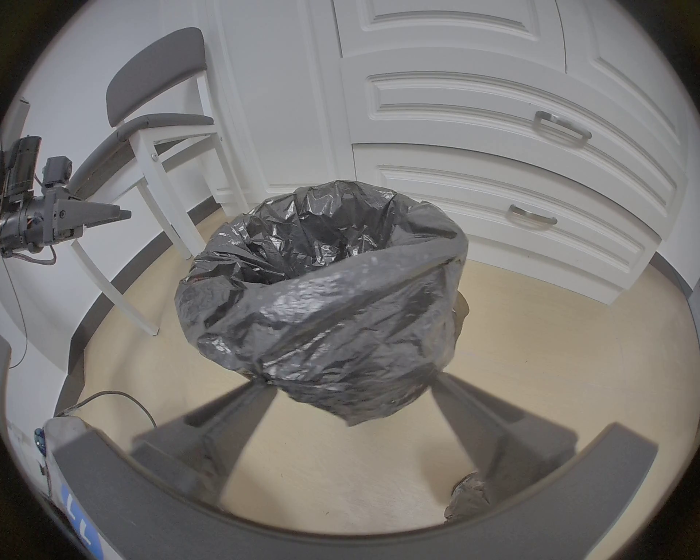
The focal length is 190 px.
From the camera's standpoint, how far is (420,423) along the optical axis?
231 mm

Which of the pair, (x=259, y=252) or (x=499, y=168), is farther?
(x=499, y=168)

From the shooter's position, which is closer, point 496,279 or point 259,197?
point 496,279

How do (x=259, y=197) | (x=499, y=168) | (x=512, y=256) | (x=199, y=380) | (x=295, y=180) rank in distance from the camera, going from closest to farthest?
(x=499, y=168) → (x=199, y=380) → (x=512, y=256) → (x=295, y=180) → (x=259, y=197)

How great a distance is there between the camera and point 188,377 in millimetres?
308

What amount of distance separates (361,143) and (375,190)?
0.24m

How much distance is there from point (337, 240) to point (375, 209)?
62 millimetres

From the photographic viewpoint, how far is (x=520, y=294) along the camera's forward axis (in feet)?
1.15

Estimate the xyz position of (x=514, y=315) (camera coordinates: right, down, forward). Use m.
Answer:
(0.352, 0.074, 0.321)

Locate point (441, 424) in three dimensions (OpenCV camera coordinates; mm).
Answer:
(139, 217, 224)

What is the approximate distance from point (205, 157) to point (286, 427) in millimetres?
957

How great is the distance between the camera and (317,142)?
392mm

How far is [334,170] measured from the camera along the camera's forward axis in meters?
0.43

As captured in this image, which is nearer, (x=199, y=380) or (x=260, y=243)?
(x=260, y=243)

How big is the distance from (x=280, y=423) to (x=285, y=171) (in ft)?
2.01

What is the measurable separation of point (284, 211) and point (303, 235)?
36 millimetres

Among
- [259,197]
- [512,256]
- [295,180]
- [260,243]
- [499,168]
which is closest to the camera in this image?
[260,243]

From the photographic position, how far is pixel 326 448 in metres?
0.22

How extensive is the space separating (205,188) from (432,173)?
1.18 meters

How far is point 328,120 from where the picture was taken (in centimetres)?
34.1

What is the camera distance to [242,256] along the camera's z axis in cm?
16.8

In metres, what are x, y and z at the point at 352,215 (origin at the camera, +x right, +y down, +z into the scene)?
(0.003, -0.078, 0.219)

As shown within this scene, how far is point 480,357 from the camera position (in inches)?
11.14
